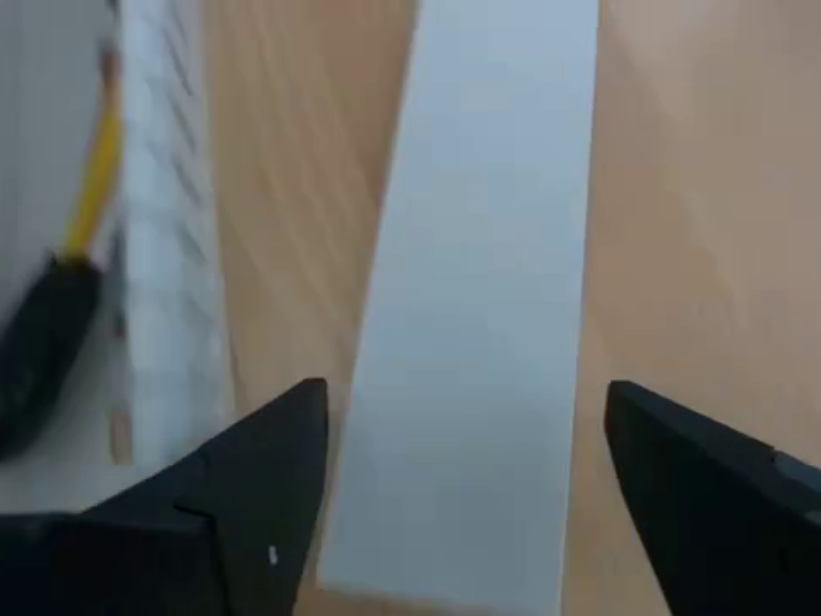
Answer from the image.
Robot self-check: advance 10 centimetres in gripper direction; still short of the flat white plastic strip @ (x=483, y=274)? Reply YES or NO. NO
